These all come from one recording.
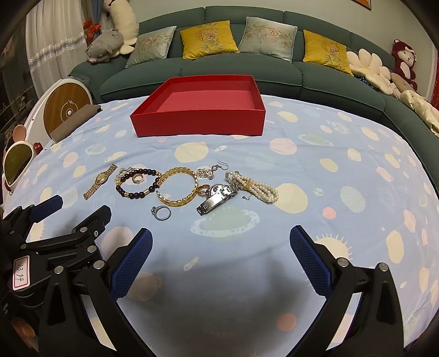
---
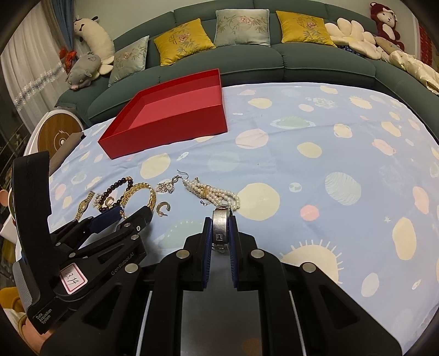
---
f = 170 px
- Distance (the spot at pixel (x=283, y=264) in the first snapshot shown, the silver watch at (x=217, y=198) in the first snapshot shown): 101 millimetres
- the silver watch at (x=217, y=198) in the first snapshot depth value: 187 millimetres
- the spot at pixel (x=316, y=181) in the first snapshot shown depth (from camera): 210 millimetres
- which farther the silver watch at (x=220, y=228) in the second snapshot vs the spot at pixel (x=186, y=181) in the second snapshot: The spot at pixel (x=186, y=181) in the second snapshot
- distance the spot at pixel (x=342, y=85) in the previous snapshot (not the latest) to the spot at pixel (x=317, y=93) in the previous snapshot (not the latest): 209 millimetres
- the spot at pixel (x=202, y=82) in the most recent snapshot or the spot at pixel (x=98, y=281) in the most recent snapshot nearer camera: The spot at pixel (x=98, y=281) in the most recent snapshot
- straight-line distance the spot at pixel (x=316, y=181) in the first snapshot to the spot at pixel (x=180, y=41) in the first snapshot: 1495 millimetres
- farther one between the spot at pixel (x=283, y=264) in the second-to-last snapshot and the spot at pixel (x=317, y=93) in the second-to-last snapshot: The spot at pixel (x=317, y=93) in the second-to-last snapshot
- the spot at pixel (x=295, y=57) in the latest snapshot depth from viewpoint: 670 millimetres
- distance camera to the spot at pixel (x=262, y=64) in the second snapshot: 718 millimetres
